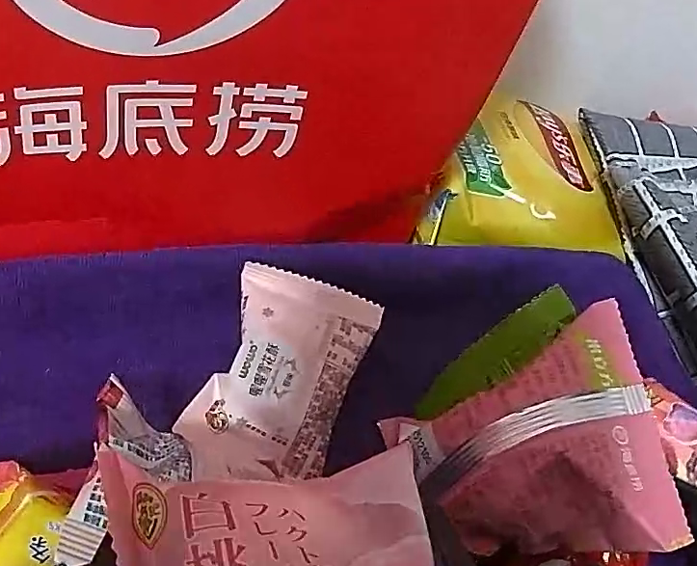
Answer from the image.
### The spot at x=258, y=414 or the spot at x=54, y=99: which one is nearer the camera?
the spot at x=54, y=99

### For this image, determine the depth of the spot at x=95, y=296. A rough figure will do. Spell it out.
eight inches

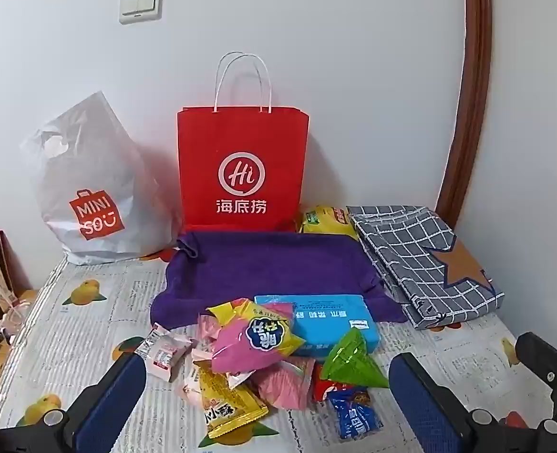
### The spot at x=248, y=73 or the spot at x=423, y=125: which one is nearer the camera?
the spot at x=248, y=73

### For this image, determine the depth of the spot at x=368, y=36. A rough figure will do. Spell it out.
twenty-one inches

